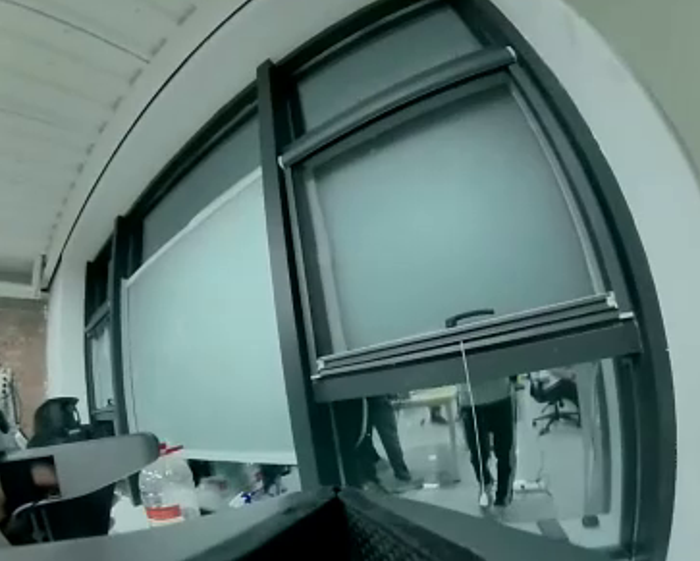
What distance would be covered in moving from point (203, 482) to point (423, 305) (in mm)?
1413

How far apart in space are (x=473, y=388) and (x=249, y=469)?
1061 millimetres

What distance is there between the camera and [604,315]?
51.8 centimetres

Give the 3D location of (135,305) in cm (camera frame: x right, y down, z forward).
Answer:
(-142.5, 10.8, 168.0)

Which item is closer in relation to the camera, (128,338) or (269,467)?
(269,467)

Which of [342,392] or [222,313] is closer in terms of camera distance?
[342,392]

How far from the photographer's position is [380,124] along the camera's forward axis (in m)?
0.93

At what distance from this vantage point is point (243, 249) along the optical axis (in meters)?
1.19

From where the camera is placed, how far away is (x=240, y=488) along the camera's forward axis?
111.2 cm

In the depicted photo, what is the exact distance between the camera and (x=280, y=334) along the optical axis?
873 millimetres

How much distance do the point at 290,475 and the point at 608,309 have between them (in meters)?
1.15

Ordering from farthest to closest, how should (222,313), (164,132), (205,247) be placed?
1. (164,132)
2. (205,247)
3. (222,313)

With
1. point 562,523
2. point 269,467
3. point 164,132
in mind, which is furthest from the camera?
point 164,132

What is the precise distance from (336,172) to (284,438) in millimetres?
966

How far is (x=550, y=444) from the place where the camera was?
2.069 feet

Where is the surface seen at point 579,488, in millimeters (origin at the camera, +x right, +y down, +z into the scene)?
(670, 546, 565)

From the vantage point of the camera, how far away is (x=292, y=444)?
0.88 meters

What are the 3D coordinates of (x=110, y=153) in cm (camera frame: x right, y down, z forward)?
(-147.9, -88.7, 152.9)

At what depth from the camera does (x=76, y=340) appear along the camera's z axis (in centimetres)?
199.7

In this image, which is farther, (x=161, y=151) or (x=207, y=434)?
(x=161, y=151)

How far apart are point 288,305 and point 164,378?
1.05 metres

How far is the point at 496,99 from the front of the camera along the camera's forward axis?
32.48 inches

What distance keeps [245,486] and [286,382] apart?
775mm
